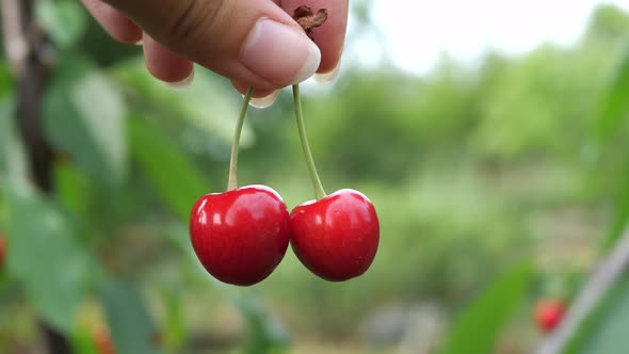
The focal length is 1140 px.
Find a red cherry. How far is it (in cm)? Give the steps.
Pixel: (240, 234)
Edges: (198, 257), (285, 208)
Size in pixels = sqrt((285 - 198)**2 + (257 - 208)**2) = 100 px
Real size ~ 2.3 cm
Distance = focal length * real size / size in pixels = 1140 * 2.3 / 100 = 26.2 cm
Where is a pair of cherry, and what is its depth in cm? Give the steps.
Pixel: (271, 228)
Edges: (190, 222), (377, 230)
Size in pixels = sqrt((377 - 190)**2 + (230 - 222)**2) = 187 px
Real size ~ 4.4 cm
Distance = focal length * real size / size in pixels = 1140 * 4.4 / 187 = 26.8 cm
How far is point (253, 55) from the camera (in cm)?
25.6
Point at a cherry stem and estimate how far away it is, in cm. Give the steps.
Pixel: (307, 146)
Edges: (293, 85), (319, 199)
Size in pixels = sqrt((319 - 293)**2 + (199 - 85)**2) = 117 px
Real size ~ 2.9 cm
Distance = focal length * real size / size in pixels = 1140 * 2.9 / 117 = 28.3 cm
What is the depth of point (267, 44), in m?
0.252
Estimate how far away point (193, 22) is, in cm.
24.9
